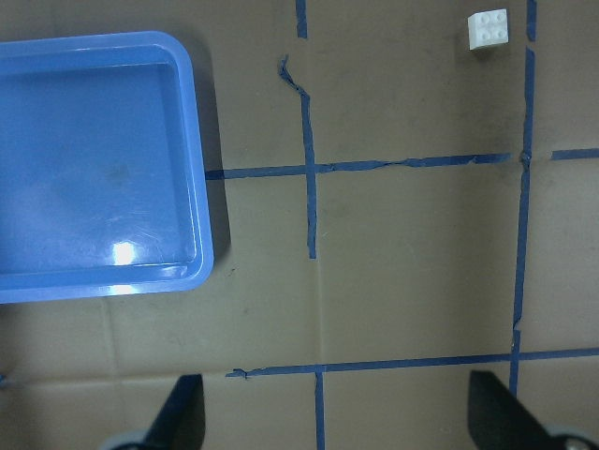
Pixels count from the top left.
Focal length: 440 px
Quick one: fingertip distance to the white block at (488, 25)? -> 40.3 centimeters from the fingertips.
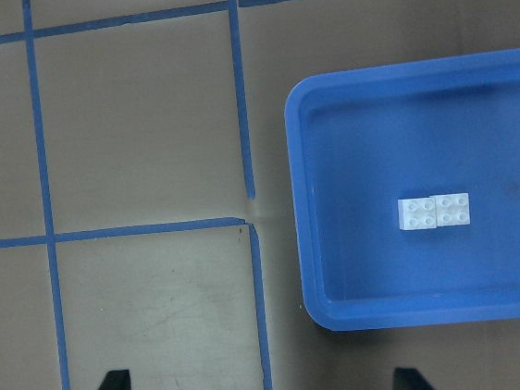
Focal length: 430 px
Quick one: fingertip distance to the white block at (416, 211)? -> 33.7 centimeters from the fingertips.
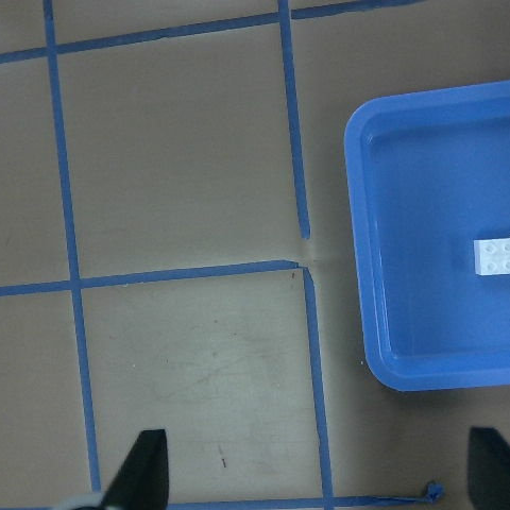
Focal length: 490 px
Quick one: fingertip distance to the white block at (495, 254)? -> 33.6 centimeters from the fingertips.
